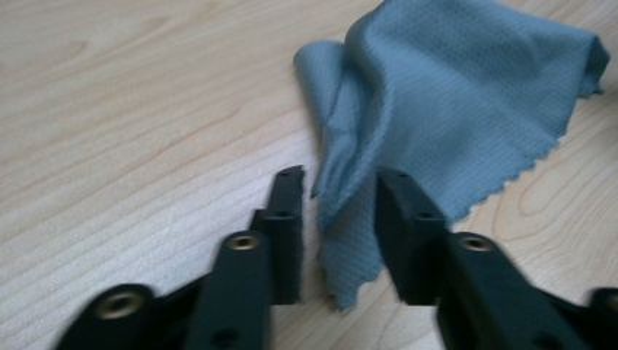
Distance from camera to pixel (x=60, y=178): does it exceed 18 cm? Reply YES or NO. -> NO.
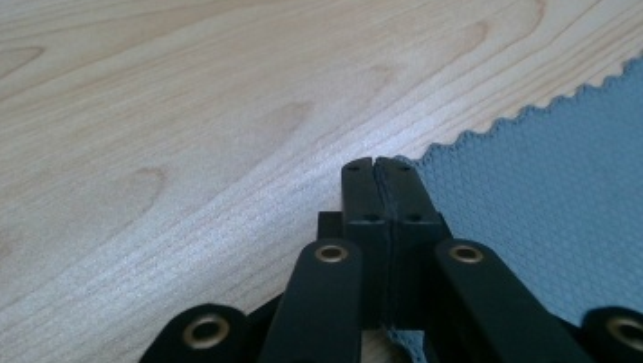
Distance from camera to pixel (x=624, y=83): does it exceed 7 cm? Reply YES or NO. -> YES.
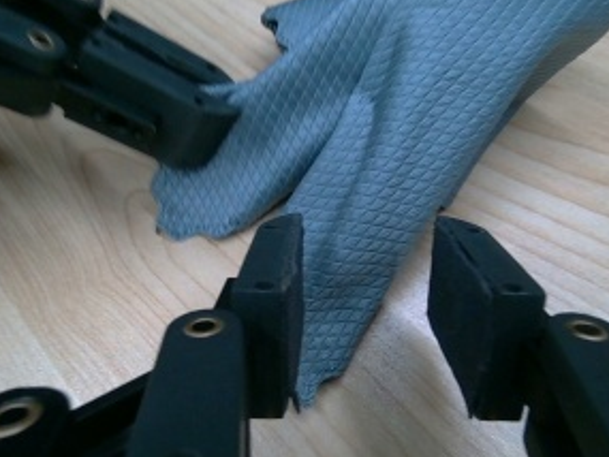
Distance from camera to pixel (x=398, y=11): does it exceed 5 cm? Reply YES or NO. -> YES.
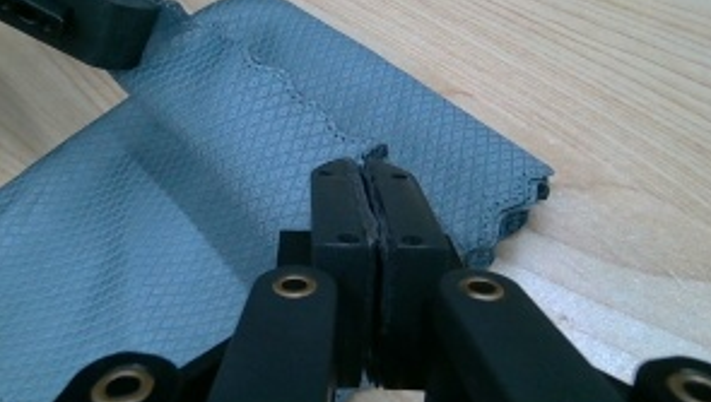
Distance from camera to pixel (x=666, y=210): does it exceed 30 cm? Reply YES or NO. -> NO.
